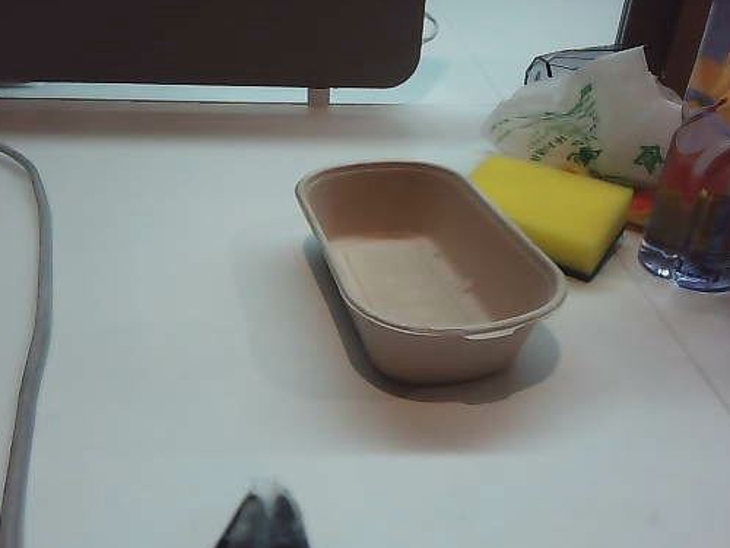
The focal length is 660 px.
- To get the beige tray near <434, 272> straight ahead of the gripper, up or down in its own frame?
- To aim directly at the beige tray near <434, 272>, the end effector must shift, in its own frame, down.
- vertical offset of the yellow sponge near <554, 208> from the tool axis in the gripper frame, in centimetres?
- For the arm to point straight at the yellow sponge near <554, 208>, its up/down shift in the gripper's frame is 12 cm down.
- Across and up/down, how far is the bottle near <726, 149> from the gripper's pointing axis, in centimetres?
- To center the bottle near <726, 149> on the tool axis, the gripper moves 23 cm right and 7 cm down.
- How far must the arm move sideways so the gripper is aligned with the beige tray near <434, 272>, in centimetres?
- Roughly 7 cm right for the beige tray near <434, 272>.
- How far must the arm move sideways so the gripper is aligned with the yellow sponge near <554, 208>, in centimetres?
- Roughly 15 cm right for the yellow sponge near <554, 208>.
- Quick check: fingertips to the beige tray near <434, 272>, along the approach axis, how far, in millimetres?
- 289 mm.
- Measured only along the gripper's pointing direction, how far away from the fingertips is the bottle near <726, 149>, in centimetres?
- The bottle near <726, 149> is 30 cm ahead.
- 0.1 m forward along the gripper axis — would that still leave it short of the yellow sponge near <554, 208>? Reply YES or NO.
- YES
